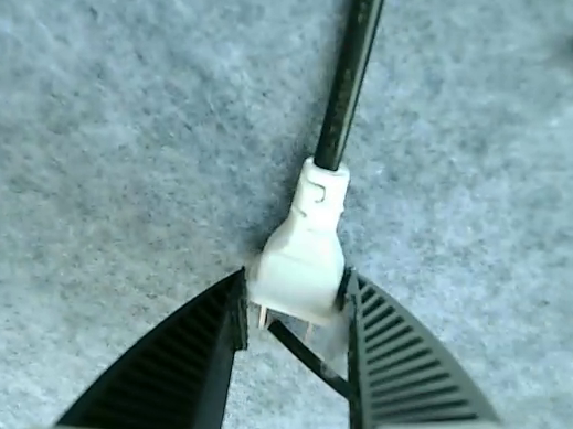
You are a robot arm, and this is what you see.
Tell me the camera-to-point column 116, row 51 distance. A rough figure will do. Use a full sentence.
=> Point column 116, row 51 has a depth from the camera of 10cm.
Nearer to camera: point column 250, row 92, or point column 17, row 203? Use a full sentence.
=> Comparing point column 250, row 92 and point column 17, row 203, the smaller distance from the camera belongs to point column 250, row 92.
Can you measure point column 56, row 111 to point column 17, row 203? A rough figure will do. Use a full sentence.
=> In the real scene, point column 56, row 111 and point column 17, row 203 are separated by 3cm, point to point.
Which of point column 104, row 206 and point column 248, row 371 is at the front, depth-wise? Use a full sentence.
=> Looking at point column 104, row 206 and point column 248, row 371, what sits nearer the lens is point column 104, row 206.
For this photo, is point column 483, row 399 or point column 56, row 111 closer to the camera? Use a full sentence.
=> Of the two, point column 483, row 399 and point column 56, row 111, the one nearest the camera is point column 483, row 399.
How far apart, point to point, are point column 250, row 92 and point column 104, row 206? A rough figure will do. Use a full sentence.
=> The real-world distance between point column 250, row 92 and point column 104, row 206 is approximately 5cm.
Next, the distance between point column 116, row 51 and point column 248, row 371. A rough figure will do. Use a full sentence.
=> The actual distance between point column 116, row 51 and point column 248, row 371 is close to 10cm.
